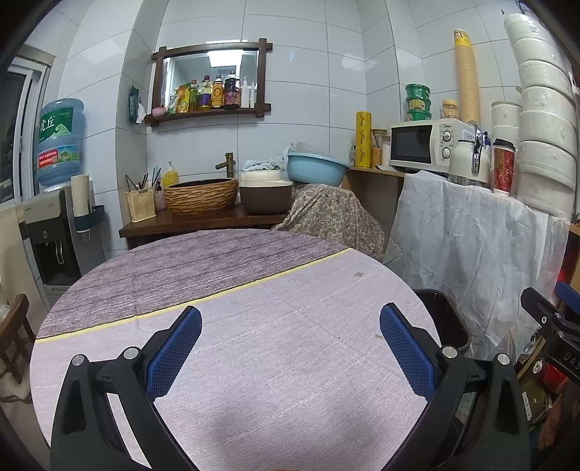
[request] Give a pixel on a round table, and its distance along the optical axis in centimeters. Answer 'can't see it' if you can't see it.
[reply] [253, 290], 40.7 cm
[request] Where in the image do you see a dark trash bin, and how far from the camera (in centimeters)? Answer 'can't see it' if you can't see it.
[reply] [446, 319], 56.3 cm
